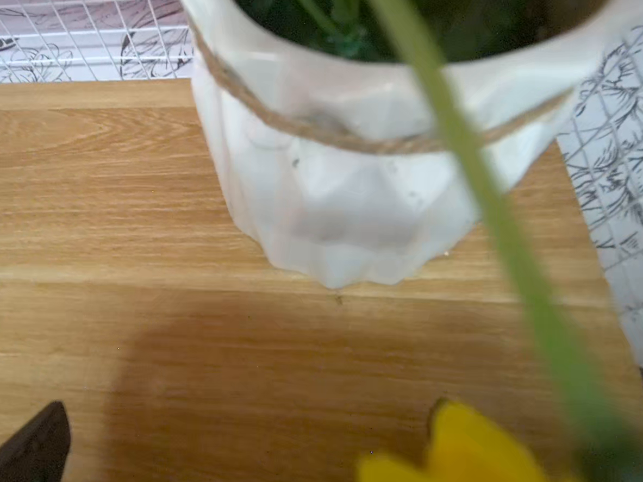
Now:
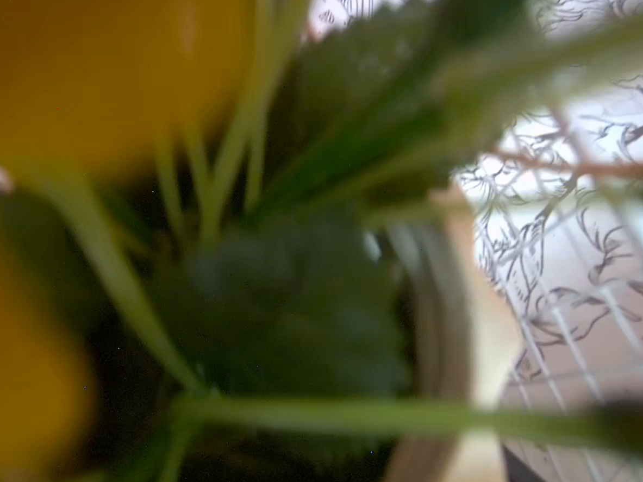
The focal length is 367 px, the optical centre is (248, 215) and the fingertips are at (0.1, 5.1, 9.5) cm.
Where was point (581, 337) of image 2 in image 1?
out of view
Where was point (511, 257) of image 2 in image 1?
[638, 158]
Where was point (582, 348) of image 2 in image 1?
out of view
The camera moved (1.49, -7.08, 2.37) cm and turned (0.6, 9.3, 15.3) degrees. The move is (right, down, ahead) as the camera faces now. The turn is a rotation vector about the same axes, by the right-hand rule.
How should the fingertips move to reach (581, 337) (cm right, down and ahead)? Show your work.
Match in image 1: out of view, so can't triangulate
Depth ≈ 13.2 cm
Right of the camera ≈ 12.0 cm
Down from the camera ≈ 4.1 cm
Offset = (right, down, depth) - fingertips = (12.0, 4.1, 13.2) - (0.1, 5.1, 9.5) = (11.9, -1.0, 3.7) cm
Between the fingers? no
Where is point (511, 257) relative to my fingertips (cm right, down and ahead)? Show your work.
Match in image 1: (638, 158)
Lens distortion: small
Without the rotation = (638, 158) rotated by (-0.6, -9.3, -15.3) degrees = (506, 89)
Disparity in y = 89 - 257 = -168 px
Pixels from centre = 89 - 215 = -126 px
Depth = (focal length × move down - pixels from centre × move ahead) / disparity = (367 × (-7.08) - (-126) × 2.37) / (-168) = (-2598.36 - (-298.62)) / (-168) = -2299.74 / (-168) = 13.7 cm
Right of the camera = (x - centre x) × depth / focal length = (511 - 248) × 13.7 / 367 = 9.8 cm
Down from the camera = (y - centre y) × depth / focal length = (257 - 215) × 13.7 / 367 = 1.6 cm
Offset = (right, down, depth) - fingertips = (9.8, 1.6, 13.7) - (0.1, 5.1, 9.5) = (9.7, -3.5, 4.2) cm
Between the fingers? no
